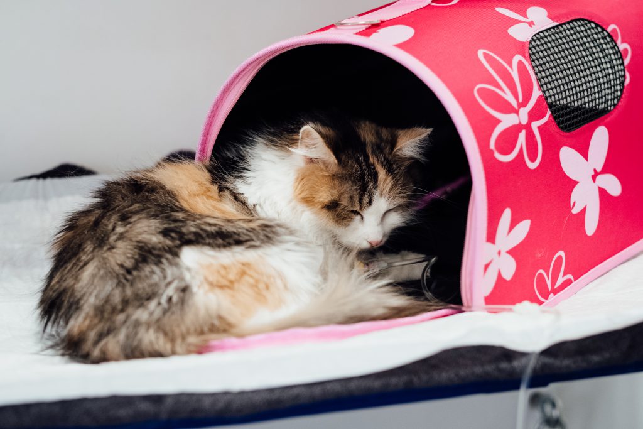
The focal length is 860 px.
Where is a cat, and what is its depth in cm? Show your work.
Location: (235, 244)
Endpoints: (39, 308), (412, 183)
Span in pixels = √((412 - 39)² + (308 - 183)²) = 393 px
True span ≈ 37.0 cm
Distance = focal length · true span / span in pixels = 860 · 37.0 / 393 = 81.0 cm
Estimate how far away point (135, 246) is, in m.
0.77
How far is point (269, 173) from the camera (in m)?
0.94
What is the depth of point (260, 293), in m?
0.78
